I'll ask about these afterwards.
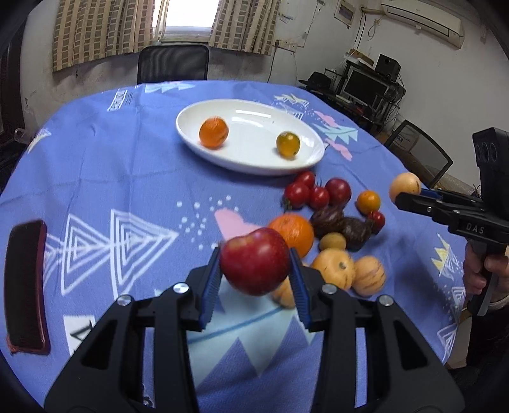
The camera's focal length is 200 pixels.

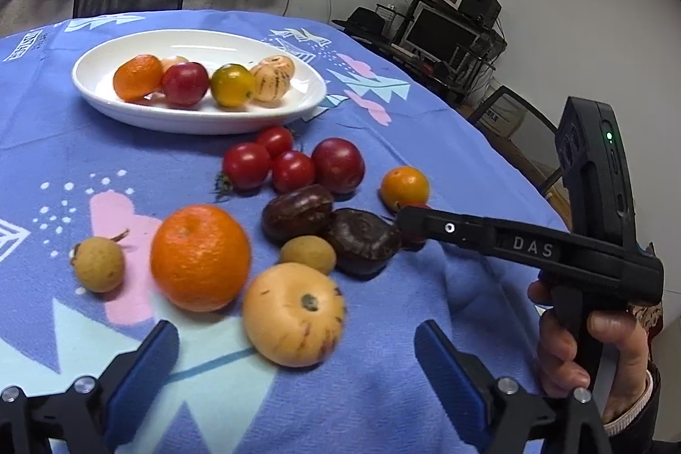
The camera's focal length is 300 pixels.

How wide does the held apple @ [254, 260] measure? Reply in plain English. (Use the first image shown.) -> About 3.8cm.
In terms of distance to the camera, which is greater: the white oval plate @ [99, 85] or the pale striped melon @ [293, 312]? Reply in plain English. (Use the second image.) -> Probably the white oval plate.
